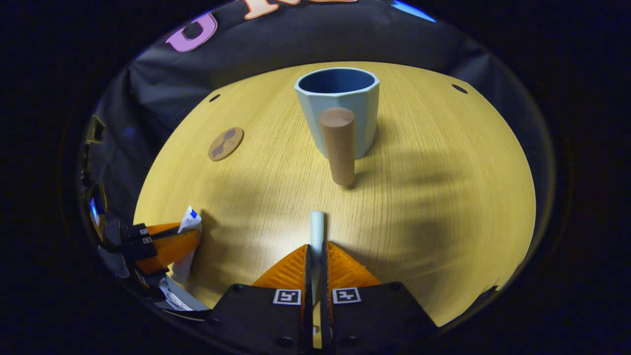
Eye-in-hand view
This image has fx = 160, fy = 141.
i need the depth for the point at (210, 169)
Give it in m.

about 0.24 m

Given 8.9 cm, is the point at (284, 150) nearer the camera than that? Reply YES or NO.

NO

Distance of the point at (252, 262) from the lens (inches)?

about 6 in

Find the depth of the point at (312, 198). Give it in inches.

about 7 in

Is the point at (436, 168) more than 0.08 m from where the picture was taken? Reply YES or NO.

YES

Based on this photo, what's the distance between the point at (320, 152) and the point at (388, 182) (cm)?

about 10 cm

